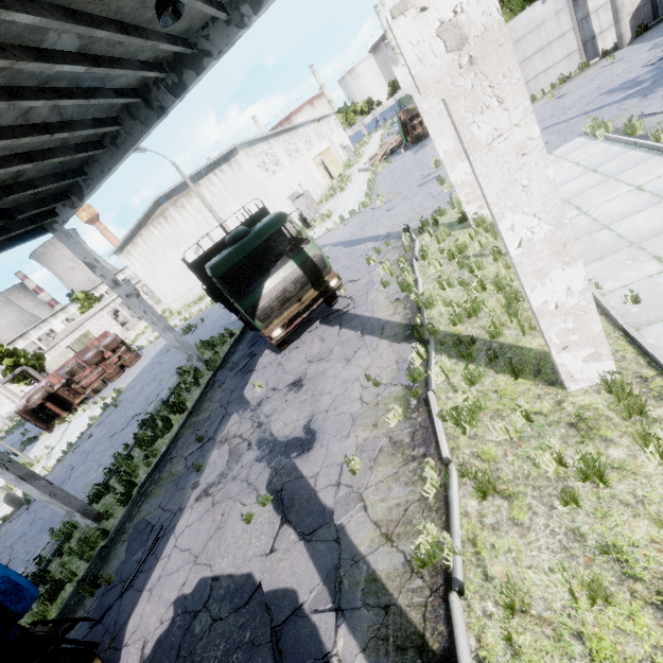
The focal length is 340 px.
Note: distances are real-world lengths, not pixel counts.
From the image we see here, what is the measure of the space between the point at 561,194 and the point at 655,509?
8148 millimetres

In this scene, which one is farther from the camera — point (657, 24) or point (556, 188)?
point (657, 24)

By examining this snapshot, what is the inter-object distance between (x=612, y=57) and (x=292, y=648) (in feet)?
75.3

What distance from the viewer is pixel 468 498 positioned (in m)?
4.42

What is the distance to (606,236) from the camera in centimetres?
662

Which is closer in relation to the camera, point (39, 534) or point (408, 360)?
point (408, 360)

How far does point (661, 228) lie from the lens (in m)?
5.93

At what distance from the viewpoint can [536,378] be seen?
516 centimetres

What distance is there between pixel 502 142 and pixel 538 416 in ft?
11.7

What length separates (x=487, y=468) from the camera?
457cm

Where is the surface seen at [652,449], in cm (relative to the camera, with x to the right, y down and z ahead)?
(332, 122, 349)

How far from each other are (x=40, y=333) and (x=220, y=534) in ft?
253

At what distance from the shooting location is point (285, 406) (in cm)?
884

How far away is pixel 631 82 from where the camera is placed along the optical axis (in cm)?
1174

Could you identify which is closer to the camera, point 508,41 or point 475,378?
point 508,41

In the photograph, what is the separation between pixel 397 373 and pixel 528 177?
4592 mm

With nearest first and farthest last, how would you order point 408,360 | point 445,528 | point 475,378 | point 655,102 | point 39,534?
point 445,528 → point 475,378 → point 408,360 → point 655,102 → point 39,534

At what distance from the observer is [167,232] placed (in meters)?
30.4

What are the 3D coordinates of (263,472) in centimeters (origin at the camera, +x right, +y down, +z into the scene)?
(-145, 302, 732)

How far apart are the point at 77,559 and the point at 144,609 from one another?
14.7ft

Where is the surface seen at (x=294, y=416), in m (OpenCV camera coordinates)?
(-0.90, 2.06, 8.27)

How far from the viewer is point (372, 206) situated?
818 inches

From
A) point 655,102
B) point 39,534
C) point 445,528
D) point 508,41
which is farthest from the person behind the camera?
point 39,534
